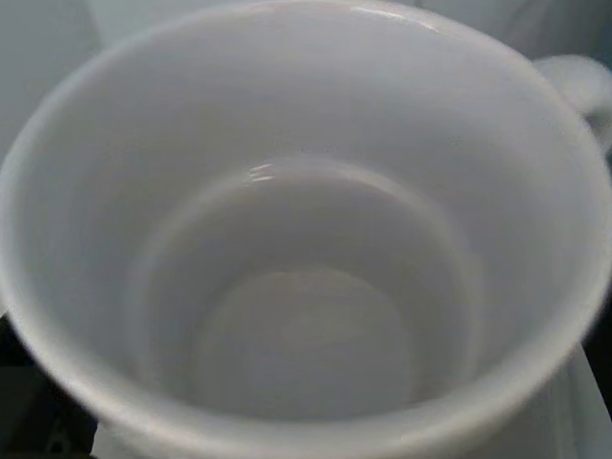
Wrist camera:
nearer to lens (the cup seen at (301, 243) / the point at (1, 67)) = cup seen at (301, 243)
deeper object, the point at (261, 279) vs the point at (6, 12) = point at (6, 12)
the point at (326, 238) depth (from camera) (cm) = 12.8
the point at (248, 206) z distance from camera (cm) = 12.1
